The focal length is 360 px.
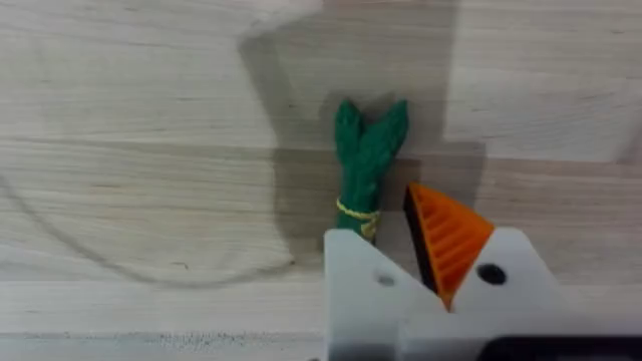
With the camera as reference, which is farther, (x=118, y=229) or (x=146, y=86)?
(x=118, y=229)

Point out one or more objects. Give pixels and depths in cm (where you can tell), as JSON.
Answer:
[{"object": "bare white holder", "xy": [366, 291]}, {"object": "vegetable", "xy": [365, 164], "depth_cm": 16.7}]

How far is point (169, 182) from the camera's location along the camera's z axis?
0.19m

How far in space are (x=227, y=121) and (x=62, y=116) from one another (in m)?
0.08

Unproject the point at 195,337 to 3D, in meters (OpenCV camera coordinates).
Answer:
(-0.084, 0.105, 0.250)

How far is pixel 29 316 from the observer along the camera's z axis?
0.757ft

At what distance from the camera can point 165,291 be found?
0.747ft

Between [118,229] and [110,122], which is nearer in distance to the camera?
[110,122]

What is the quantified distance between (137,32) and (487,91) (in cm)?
16.2

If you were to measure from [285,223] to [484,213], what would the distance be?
0.12 metres

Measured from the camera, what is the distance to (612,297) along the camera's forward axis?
10.11 inches

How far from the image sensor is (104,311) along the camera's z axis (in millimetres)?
233

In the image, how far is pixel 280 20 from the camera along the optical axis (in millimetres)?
157

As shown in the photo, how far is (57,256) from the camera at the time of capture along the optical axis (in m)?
0.21

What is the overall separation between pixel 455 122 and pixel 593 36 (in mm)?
71

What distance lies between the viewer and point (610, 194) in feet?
0.70

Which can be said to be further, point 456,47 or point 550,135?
point 550,135

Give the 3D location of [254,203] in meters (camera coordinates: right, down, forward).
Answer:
(-0.035, 0.010, 0.201)
